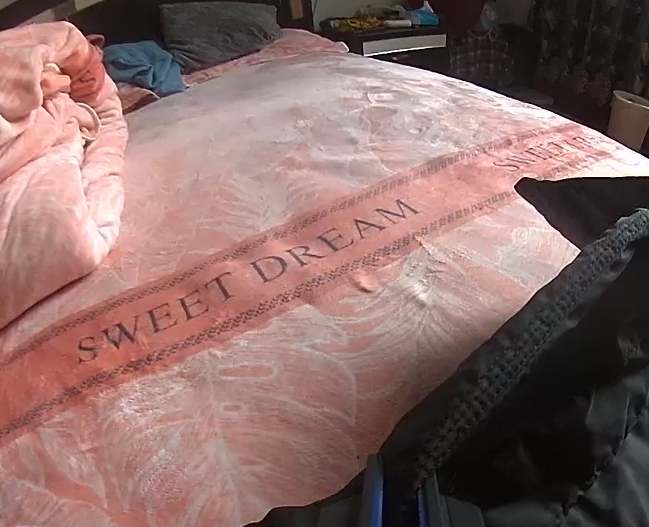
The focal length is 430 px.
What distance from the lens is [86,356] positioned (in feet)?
1.280

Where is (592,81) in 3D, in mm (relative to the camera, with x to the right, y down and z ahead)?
(1450, -1152, 1972)

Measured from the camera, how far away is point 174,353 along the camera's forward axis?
1.228 feet

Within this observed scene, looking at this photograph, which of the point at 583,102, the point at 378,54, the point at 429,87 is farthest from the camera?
the point at 583,102

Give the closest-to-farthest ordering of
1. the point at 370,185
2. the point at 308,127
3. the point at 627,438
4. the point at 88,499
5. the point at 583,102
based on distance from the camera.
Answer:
the point at 627,438
the point at 88,499
the point at 370,185
the point at 308,127
the point at 583,102

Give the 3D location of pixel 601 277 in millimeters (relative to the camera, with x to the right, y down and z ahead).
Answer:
(105, 1, 139)

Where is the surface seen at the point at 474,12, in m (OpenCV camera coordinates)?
(0.641, -1.261, 1.734)

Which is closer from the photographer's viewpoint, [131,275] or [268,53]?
[131,275]

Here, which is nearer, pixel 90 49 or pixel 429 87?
pixel 90 49

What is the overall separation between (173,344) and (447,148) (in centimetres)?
48.6

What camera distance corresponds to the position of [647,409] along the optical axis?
240mm

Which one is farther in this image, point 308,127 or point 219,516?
point 308,127

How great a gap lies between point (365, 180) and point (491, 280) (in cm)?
24.2

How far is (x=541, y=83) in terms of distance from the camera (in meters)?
2.280

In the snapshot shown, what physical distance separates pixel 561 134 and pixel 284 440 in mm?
729

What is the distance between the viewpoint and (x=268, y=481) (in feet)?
0.888

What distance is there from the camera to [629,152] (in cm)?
65.2

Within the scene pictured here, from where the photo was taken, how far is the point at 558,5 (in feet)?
6.385

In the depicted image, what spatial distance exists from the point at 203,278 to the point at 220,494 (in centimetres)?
24.6

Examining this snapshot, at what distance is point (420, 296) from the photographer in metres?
0.389

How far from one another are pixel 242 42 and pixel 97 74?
2.531ft

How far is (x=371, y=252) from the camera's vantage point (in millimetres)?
447

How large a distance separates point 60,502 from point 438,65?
6.707ft
